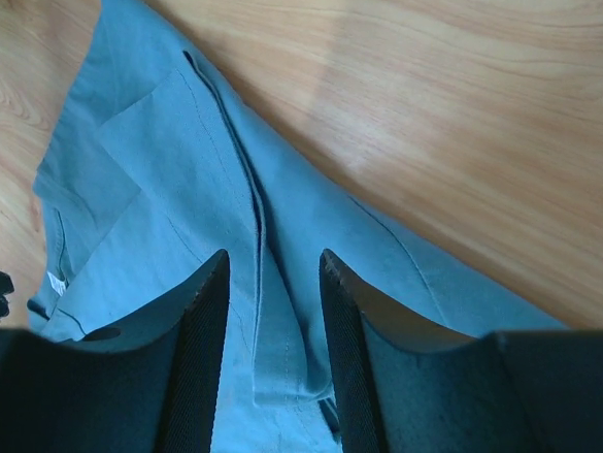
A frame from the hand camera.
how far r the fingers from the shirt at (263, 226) 3.9 cm
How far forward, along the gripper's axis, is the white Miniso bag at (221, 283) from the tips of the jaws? not found
